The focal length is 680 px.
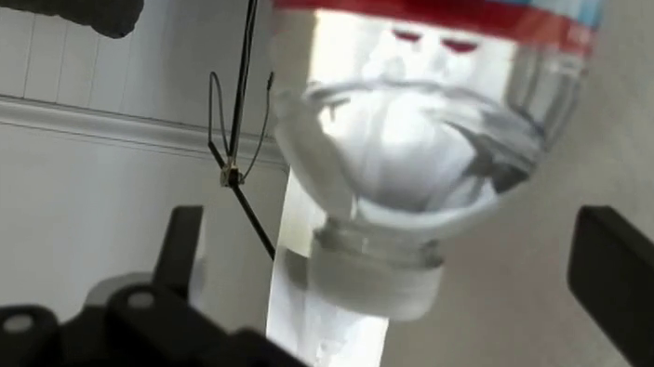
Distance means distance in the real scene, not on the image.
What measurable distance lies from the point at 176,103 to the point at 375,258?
1.69 meters

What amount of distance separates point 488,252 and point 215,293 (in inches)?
70.83

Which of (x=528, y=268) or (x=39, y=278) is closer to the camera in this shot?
(x=528, y=268)

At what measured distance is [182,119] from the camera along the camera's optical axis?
179.1cm

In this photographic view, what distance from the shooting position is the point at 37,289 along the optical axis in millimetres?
1795

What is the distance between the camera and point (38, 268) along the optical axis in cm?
178.3

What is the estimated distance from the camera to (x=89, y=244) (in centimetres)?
180.9

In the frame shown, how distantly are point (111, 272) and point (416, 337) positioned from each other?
68.14 inches

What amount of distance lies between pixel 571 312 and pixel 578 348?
1.1 centimetres

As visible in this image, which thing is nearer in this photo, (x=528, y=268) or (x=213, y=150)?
(x=528, y=268)

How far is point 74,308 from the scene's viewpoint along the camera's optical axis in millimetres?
1842

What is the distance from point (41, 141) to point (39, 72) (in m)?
0.18

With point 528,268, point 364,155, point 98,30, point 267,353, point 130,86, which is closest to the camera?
point 267,353

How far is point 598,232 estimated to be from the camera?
0.15 m

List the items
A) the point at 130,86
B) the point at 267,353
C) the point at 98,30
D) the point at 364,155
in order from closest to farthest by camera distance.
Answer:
the point at 267,353 → the point at 364,155 → the point at 98,30 → the point at 130,86

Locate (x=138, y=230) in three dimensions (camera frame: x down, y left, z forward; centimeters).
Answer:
(13.0, 51.8, 183.8)

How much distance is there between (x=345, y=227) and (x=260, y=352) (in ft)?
0.19

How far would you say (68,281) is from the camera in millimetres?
1815

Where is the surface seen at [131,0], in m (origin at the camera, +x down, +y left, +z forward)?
(-0.405, 0.432, 1.457)

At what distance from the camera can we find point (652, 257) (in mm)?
136

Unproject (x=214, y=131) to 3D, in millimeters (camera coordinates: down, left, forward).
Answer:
(-142, 306, 1822)

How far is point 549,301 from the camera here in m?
0.21

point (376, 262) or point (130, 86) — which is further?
point (130, 86)
